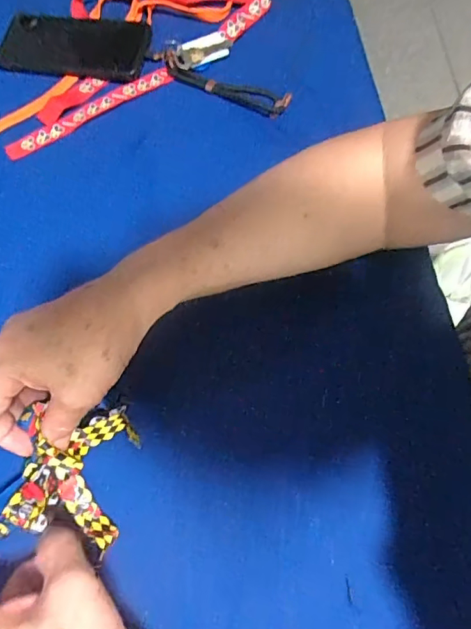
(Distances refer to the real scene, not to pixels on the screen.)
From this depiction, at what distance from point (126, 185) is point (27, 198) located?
0.10m

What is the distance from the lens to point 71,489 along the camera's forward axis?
0.34m

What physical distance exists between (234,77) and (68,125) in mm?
183

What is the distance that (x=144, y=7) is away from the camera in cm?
55.4

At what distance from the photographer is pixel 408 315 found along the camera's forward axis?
1.586 feet

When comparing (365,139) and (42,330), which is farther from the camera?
(365,139)

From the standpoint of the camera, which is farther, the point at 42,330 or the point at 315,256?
the point at 315,256

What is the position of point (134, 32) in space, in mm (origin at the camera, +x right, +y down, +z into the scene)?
(-113, -310, 528)

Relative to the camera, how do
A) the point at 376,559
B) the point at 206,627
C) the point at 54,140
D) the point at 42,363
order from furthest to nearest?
the point at 54,140 → the point at 376,559 → the point at 206,627 → the point at 42,363

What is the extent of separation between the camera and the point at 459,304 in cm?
115.8

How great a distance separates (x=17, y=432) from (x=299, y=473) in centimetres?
22.5

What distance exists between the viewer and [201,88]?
515mm

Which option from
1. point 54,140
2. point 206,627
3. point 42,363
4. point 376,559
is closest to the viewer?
point 42,363

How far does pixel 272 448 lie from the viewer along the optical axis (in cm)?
42.0

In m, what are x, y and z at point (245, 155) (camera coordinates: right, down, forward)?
(0.009, -0.172, 0.523)

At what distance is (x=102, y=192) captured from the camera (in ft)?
1.71

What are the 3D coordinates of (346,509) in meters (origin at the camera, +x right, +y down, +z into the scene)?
(0.088, 0.157, 0.394)

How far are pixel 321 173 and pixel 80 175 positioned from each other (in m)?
0.28

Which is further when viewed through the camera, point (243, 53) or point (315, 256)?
point (243, 53)

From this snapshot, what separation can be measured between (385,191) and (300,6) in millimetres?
357

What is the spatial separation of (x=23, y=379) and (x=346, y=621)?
282 mm

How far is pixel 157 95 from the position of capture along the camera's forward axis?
51.7 cm

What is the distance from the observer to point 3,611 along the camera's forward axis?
0.26 m
